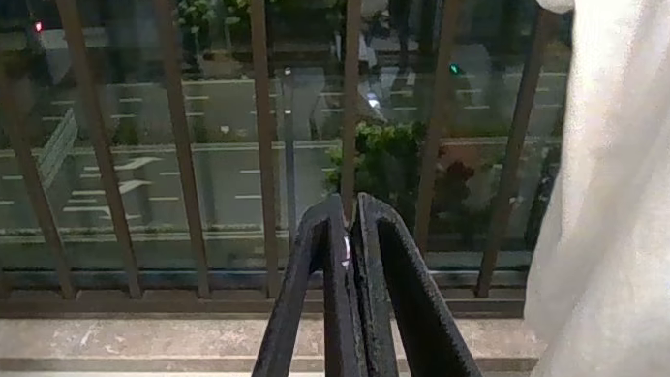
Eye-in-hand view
- camera range to the spot at pixel (398, 151): 100.0 cm
- which farther the spot at pixel (466, 254) vs the spot at pixel (53, 72): the spot at pixel (466, 254)
- the spot at pixel (124, 254) camera distance: 107.5 cm
- depth of the spot at pixel (6, 190): 100.8 cm
- the spot at pixel (167, 96) depth (from camera): 92.8 cm
- the spot at pixel (167, 96) → the spot at pixel (124, 254) length: 31.3 cm
- lens-to-spot at pixel (544, 57) distance: 91.7 cm
